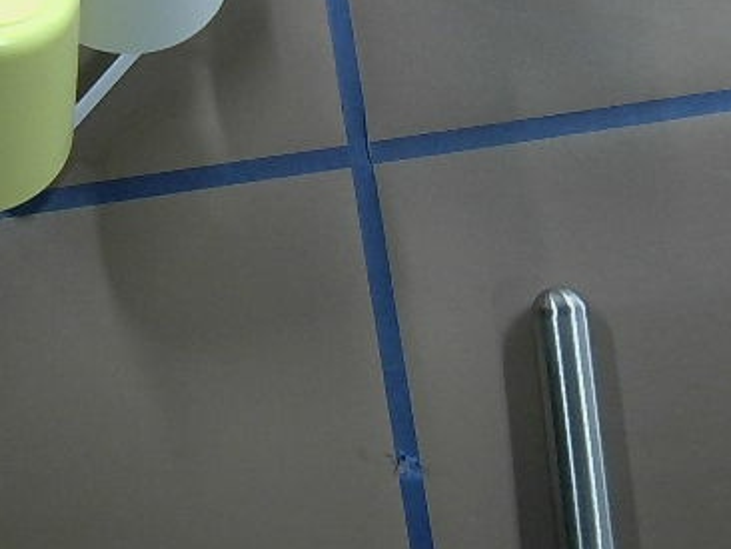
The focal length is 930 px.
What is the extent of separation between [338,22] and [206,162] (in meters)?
0.08

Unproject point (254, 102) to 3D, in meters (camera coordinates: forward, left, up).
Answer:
(0.400, 0.048, 0.075)

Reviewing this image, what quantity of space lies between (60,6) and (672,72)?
0.884 feet

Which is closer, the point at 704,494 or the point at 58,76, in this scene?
the point at 58,76

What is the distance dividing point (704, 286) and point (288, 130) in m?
0.19

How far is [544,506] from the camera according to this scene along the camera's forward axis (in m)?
0.40

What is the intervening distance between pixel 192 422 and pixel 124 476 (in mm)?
36

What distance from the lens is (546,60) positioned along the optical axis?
0.41m

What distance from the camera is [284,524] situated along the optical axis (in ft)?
1.29

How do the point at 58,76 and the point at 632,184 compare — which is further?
the point at 632,184

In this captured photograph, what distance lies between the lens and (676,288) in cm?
40.5

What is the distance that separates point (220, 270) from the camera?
39.6 centimetres

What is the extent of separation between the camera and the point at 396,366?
1.305 ft

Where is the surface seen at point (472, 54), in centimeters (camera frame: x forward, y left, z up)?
(40.6, -4.7, 9.6)

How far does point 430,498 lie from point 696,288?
0.477ft

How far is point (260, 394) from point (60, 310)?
92 mm

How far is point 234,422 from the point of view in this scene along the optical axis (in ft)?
1.29

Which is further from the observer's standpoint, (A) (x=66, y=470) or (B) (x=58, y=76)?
(A) (x=66, y=470)

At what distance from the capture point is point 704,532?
1.317 ft

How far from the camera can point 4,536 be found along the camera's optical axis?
0.39m

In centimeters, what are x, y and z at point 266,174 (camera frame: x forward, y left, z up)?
(39.9, 4.3, 4.3)
